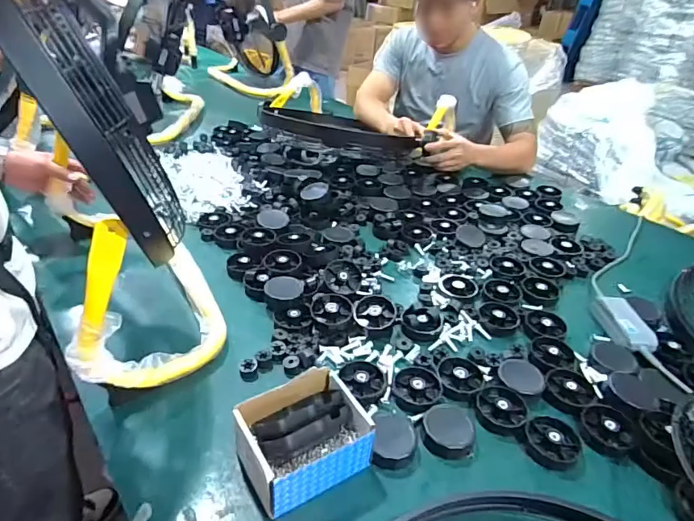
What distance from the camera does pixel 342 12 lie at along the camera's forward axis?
1.81 meters

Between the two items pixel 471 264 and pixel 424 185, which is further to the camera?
pixel 424 185

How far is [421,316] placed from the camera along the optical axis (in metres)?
0.75

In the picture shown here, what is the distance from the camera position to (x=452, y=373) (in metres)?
0.66

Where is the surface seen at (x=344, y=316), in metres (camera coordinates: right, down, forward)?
(-0.004, 0.089, 0.723)

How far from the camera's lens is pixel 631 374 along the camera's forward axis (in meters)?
0.66

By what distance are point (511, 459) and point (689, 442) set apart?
21.2 centimetres

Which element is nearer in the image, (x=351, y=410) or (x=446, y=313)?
(x=351, y=410)

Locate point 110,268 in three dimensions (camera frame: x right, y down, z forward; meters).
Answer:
(-0.264, 0.009, 0.510)

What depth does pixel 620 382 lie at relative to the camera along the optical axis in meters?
0.65

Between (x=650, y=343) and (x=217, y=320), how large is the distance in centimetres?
67.6

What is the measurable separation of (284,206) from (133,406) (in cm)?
56.5

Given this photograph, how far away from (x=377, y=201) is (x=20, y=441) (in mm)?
786

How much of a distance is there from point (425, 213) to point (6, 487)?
894 millimetres

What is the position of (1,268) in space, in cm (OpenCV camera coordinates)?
(-46.3, 1.0, 61.2)

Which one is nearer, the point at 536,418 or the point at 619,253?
the point at 536,418

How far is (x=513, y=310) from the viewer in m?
0.78

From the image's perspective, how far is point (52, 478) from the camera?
70.0 cm

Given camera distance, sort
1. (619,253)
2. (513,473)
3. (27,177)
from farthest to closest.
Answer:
(619,253), (27,177), (513,473)

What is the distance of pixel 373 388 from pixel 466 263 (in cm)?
37.5

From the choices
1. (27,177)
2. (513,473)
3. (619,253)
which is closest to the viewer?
(513,473)

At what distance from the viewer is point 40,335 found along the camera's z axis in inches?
27.93

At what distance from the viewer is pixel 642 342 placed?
0.72 metres
